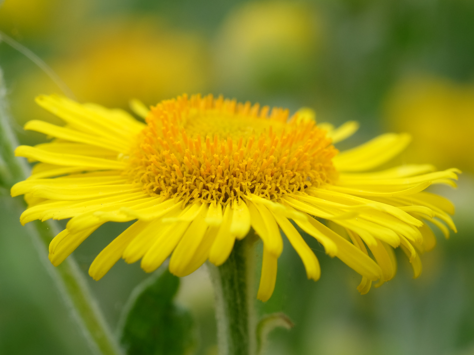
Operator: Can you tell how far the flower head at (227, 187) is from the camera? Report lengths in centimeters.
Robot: 5.1 cm
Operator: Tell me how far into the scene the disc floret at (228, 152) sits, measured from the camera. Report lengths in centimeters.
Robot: 5.3 cm
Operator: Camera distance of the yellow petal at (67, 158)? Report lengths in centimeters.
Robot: 5.5 cm
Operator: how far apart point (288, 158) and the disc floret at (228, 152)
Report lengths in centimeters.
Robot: 0.5 cm
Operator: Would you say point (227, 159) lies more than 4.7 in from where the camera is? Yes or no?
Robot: no
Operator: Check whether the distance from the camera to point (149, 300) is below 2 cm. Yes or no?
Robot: no
